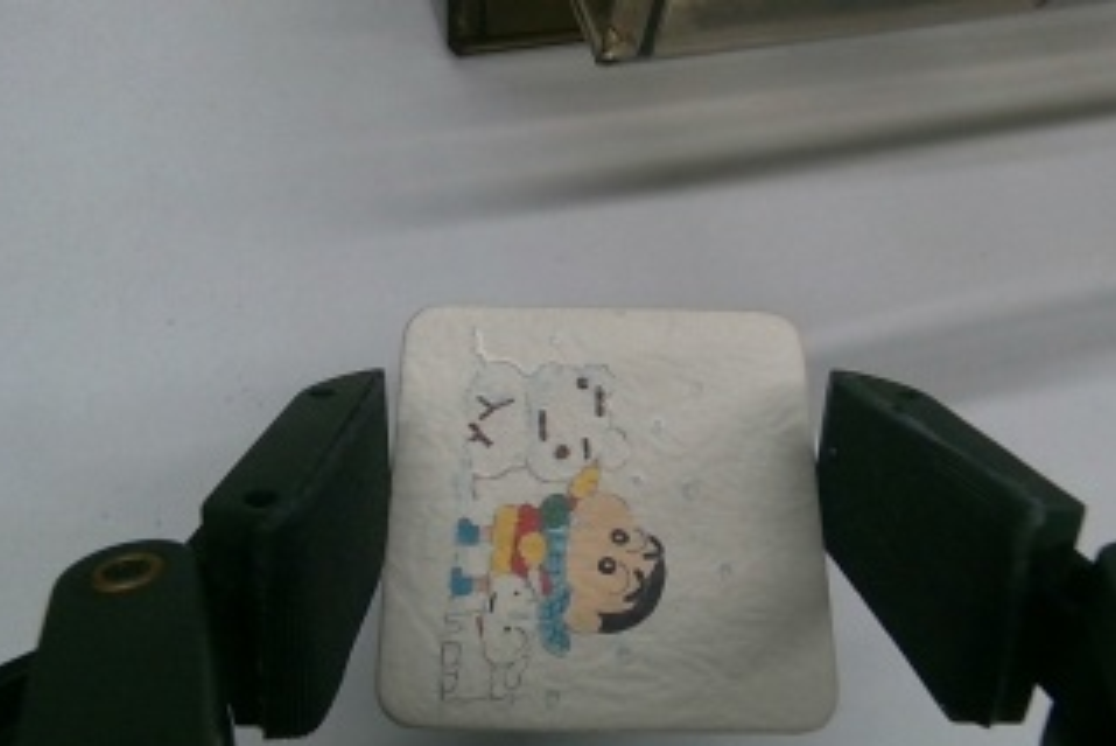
Would the card go between two walls 7 centimeters apart? Write 1 for yes and 0 for no. Answer: 1
